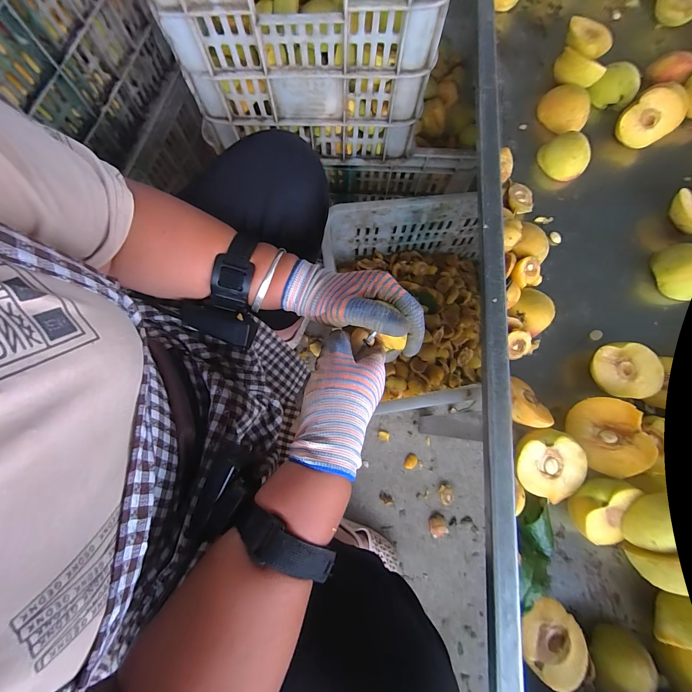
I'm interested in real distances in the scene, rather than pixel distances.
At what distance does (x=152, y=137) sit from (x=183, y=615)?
0.750 meters

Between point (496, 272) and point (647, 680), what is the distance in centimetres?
37.0

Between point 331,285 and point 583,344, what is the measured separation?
0.301 metres

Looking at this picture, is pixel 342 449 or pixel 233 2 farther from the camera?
pixel 233 2

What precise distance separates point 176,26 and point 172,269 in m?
0.299

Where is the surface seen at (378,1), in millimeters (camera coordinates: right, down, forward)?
(36, -379, 356)

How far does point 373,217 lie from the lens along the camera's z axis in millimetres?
585

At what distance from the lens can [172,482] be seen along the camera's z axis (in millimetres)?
272

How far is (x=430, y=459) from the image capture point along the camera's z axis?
0.729 meters

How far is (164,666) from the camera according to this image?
0.619ft

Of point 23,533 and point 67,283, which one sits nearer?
point 23,533

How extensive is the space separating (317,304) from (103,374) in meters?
0.177

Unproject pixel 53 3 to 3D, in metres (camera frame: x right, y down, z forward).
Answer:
(-0.371, -0.436, 0.411)

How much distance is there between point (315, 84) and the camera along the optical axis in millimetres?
447

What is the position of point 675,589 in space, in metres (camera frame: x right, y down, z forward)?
(0.282, 0.209, 0.277)

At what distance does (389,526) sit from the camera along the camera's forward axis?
69.5 centimetres

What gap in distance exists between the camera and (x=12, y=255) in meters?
0.161

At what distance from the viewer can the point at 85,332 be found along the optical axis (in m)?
0.176

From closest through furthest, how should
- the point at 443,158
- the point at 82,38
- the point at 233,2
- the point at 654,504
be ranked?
the point at 654,504 < the point at 233,2 < the point at 82,38 < the point at 443,158

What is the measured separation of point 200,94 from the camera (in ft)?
1.519

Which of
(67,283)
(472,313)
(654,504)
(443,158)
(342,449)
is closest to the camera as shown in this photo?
(67,283)

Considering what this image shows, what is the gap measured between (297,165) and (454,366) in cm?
47.8

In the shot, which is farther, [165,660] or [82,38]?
[82,38]
